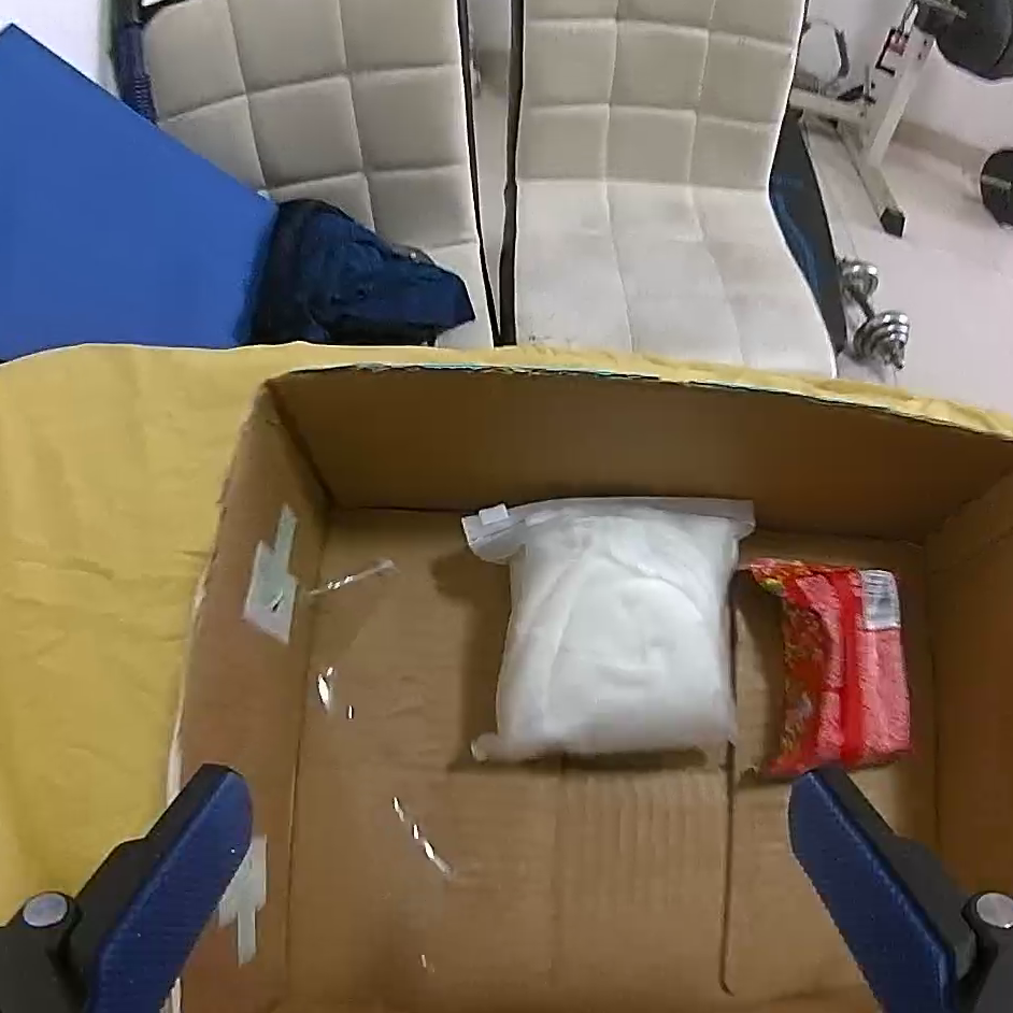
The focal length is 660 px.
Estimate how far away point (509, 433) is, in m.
0.258
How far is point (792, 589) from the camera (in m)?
0.286
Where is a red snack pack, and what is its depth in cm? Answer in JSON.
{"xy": [835, 668], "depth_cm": 26.7}
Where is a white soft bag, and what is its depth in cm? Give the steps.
Location: (613, 633)
Endpoints: (607, 498), (617, 754)
Size in pixels = sqrt((617 - 607)^2 + (754 - 498)^2) = 256 px
Actual size: about 10.8 cm
Distance from the camera = focal length * actual size / size in pixels = 660 * 10.8 / 256 = 27.8 cm
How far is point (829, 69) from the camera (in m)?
1.381
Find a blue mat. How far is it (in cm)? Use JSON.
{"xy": [48, 209], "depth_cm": 39.3}
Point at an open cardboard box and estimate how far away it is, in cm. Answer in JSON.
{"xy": [996, 664], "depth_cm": 25.3}
